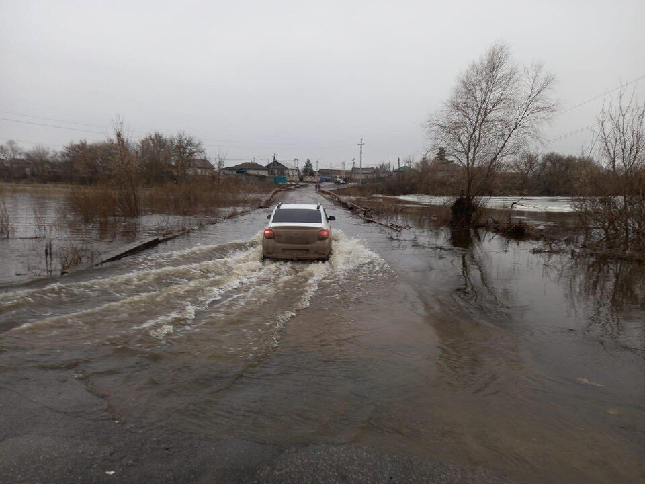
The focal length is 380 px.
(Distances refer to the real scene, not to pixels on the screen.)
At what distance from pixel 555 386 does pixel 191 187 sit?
83.1ft

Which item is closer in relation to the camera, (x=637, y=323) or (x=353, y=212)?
(x=637, y=323)

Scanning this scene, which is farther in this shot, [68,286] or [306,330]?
[68,286]

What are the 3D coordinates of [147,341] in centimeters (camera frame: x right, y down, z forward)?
(-225, 127, 492)

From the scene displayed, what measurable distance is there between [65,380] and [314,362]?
2579 millimetres

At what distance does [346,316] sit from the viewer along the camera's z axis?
628 cm

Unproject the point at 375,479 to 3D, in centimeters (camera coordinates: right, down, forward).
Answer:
(37, 165, 266)

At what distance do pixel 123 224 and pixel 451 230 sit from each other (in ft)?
53.1

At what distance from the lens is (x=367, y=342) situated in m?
5.25

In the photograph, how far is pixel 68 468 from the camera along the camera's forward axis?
2.60 metres

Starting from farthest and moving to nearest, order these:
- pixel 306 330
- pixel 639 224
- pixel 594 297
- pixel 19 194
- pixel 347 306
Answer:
pixel 19 194, pixel 639 224, pixel 594 297, pixel 347 306, pixel 306 330

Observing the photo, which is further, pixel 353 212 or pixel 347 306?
pixel 353 212

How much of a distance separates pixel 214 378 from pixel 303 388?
96 centimetres

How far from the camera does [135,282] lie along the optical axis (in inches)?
305

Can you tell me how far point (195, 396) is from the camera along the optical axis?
3.67 metres

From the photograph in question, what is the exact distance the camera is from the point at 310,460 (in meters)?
2.84

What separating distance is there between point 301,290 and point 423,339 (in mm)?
2938

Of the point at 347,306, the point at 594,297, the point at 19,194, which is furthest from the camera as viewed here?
the point at 19,194

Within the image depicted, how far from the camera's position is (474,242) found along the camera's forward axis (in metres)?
16.5

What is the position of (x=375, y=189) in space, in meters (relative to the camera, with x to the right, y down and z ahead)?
(10.07, -9.95, 72.31)

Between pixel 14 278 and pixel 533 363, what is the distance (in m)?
9.16

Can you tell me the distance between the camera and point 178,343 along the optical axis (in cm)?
492

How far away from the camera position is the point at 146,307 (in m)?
6.22
